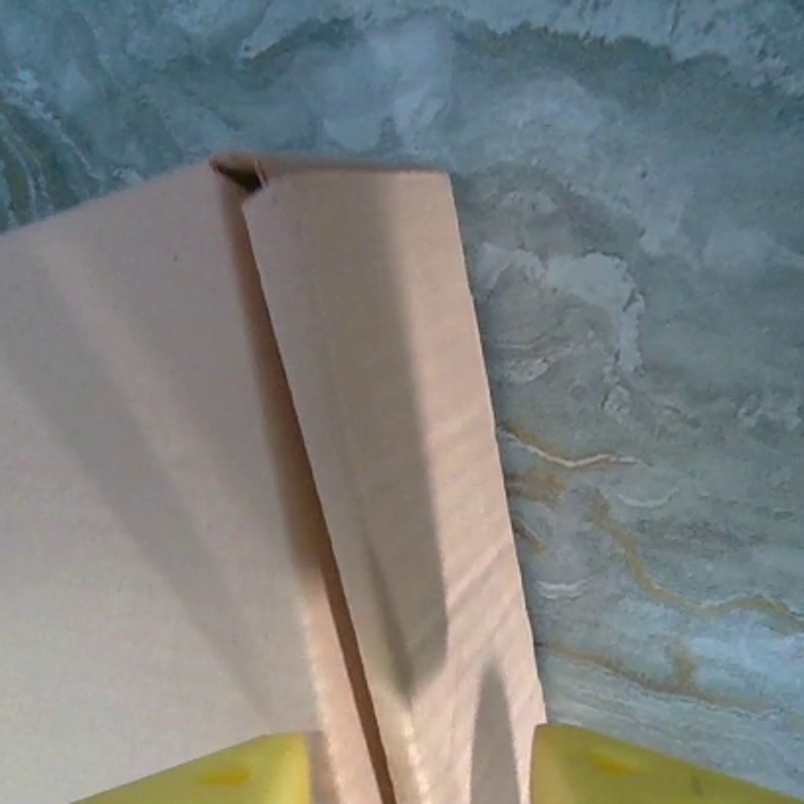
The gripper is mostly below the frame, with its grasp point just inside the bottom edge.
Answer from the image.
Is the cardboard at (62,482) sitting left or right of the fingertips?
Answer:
left
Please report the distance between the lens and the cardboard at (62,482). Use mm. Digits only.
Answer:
112
